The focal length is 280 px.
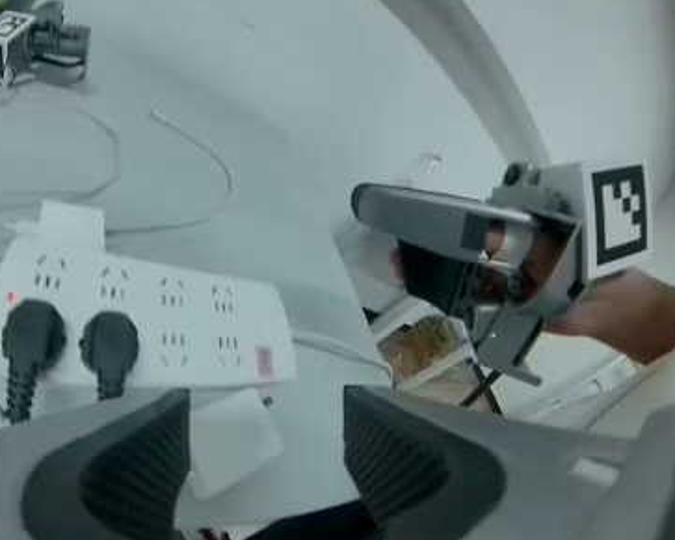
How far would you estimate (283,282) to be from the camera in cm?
35.0

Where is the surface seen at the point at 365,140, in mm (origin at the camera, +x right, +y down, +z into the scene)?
(129, -528, 1107)

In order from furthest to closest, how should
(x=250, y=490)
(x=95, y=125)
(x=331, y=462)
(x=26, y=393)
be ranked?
1. (x=95, y=125)
2. (x=331, y=462)
3. (x=250, y=490)
4. (x=26, y=393)

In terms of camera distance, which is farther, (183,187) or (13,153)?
(183,187)

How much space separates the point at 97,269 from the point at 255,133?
0.661 meters

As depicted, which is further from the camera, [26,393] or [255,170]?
[255,170]

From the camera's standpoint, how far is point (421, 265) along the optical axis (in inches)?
8.12

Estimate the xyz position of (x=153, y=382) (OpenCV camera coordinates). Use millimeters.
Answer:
(-107, 70, 138)

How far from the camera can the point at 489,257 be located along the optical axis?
16.2 centimetres

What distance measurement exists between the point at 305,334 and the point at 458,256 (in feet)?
0.651

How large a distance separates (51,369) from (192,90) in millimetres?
802

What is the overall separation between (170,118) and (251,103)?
54.8 centimetres

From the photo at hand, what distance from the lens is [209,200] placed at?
1.144ft

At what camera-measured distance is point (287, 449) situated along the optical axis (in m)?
0.204

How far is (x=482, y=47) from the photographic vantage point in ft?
2.864

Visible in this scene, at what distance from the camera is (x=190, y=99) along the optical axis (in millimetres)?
558

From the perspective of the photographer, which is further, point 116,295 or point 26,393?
point 116,295

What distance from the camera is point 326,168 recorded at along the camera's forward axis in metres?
1.144

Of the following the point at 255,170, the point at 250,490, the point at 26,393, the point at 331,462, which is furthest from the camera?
the point at 255,170

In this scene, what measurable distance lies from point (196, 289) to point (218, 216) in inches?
6.78

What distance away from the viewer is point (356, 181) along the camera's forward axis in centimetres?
123.0

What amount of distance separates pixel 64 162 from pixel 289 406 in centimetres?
34.6

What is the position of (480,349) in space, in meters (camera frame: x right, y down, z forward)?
(0.098, 0.053, 0.186)
